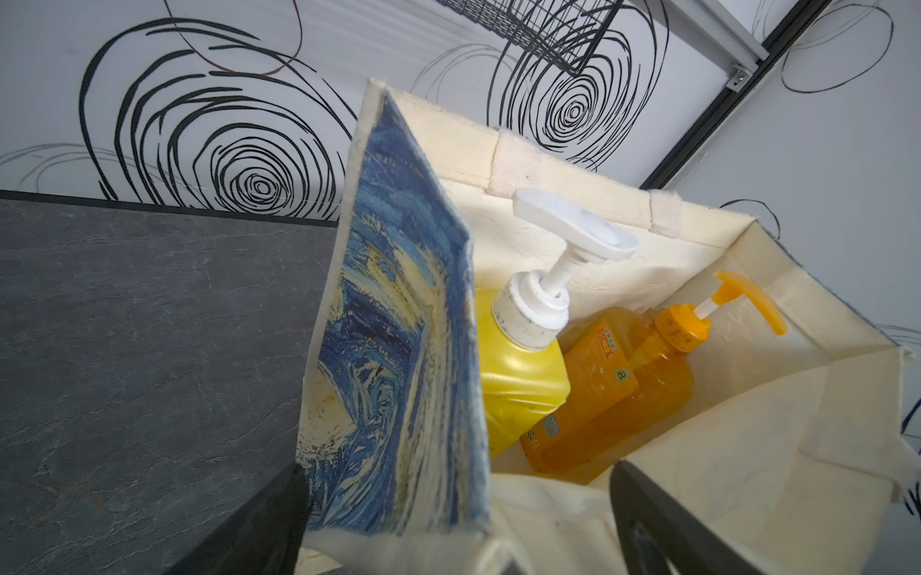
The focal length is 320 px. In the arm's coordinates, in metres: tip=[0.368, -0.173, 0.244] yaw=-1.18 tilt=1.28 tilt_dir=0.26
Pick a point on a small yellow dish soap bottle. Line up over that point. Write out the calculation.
Small yellow dish soap bottle: pixel (523, 314)
Spot straight below the gripper: (335, 574)
Gap right in the image ≈ 0.034 m
Gap up in the image ≈ 0.068 m
Image right, in the arm's axes = (cos(yaw), sin(yaw)) = (cos(-1.18), sin(-1.18)) = (0.381, -0.925)
Image up, in the arm's axes = (-sin(yaw), cos(yaw)) = (0.925, 0.381)
Move = gap right × image right + gap up × image up = 0.034 × (0.381, -0.925) + 0.068 × (0.925, 0.381) = (0.076, -0.006) m
Goal = tip + move = (0.368, -0.173) + (0.076, -0.006) = (0.444, -0.179) m
Distance to move = √(0.076² + (-0.006)²) = 0.076 m
Lined up before moving (within 0.02 m)? 0.076 ≥ 0.02, so no
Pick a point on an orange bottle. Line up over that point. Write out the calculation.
Orange bottle: pixel (631, 378)
Spot straight below the gripper: (335, 574)
Gap right in the image ≈ 0.185 m
Gap up in the image ≈ 0.109 m
Image right, in the arm's axes = (cos(yaw), sin(yaw)) = (cos(-1.18), sin(-1.18)) = (0.381, -0.925)
Image up, in the arm's axes = (-sin(yaw), cos(yaw)) = (0.925, 0.381)
Move = gap right × image right + gap up × image up = 0.185 × (0.381, -0.925) + 0.109 × (0.925, 0.381) = (0.171, -0.130) m
Goal = tip + move = (0.368, -0.173) + (0.171, -0.130) = (0.539, -0.303) m
Distance to move = √(0.171² + (-0.130)²) = 0.215 m
Lined up before moving (within 0.02 m)? 0.215 ≥ 0.02, so no
